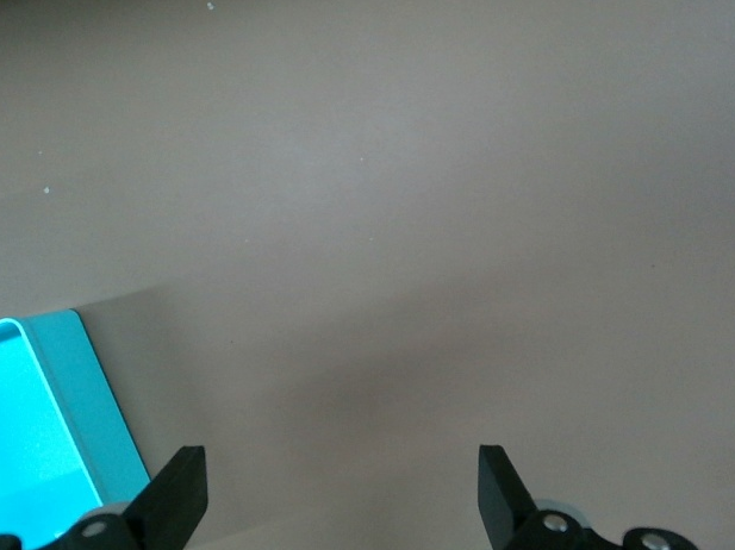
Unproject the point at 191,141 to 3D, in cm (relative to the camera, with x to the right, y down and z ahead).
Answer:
(-20.3, -15.4, 53.2)

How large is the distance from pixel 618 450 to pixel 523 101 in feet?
1.499

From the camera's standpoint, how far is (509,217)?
54.8cm

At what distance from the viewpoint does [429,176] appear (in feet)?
1.774

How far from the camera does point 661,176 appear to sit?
543 millimetres

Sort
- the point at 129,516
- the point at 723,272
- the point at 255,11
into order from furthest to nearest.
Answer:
the point at 723,272, the point at 255,11, the point at 129,516

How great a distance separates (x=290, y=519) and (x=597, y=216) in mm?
545

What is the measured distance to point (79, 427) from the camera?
1.600ft

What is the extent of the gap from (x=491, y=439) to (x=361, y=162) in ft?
1.256

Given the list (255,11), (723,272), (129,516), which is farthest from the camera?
(723,272)

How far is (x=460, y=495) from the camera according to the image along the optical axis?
0.595m

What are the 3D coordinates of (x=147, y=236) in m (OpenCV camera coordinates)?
(-0.260, -0.046, 0.546)

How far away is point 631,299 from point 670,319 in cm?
5.7

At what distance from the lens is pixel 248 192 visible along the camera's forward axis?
0.541m

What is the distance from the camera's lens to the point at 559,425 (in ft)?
1.916

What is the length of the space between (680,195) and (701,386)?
24.5cm

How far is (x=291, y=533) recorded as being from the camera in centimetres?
60.1

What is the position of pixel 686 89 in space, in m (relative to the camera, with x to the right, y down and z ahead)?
(0.372, -0.216, 0.530)

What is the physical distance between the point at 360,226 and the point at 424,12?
25.1cm

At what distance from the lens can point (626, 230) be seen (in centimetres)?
55.1

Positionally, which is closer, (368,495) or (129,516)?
(129,516)
